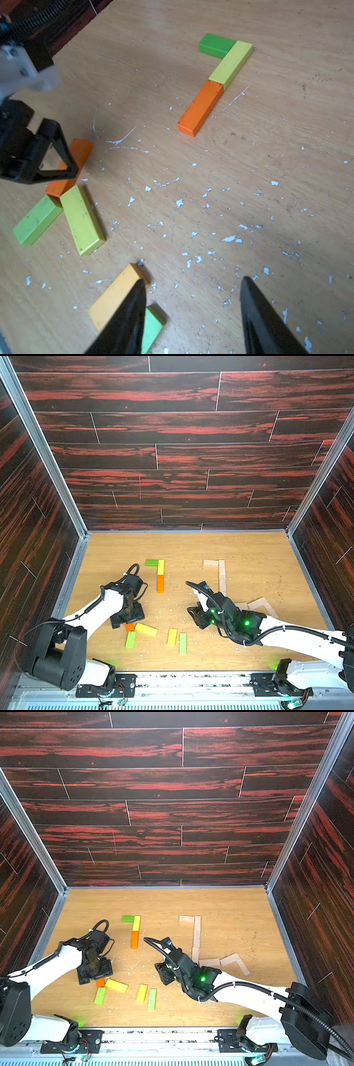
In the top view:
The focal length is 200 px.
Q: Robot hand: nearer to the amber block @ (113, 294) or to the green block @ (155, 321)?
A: The green block
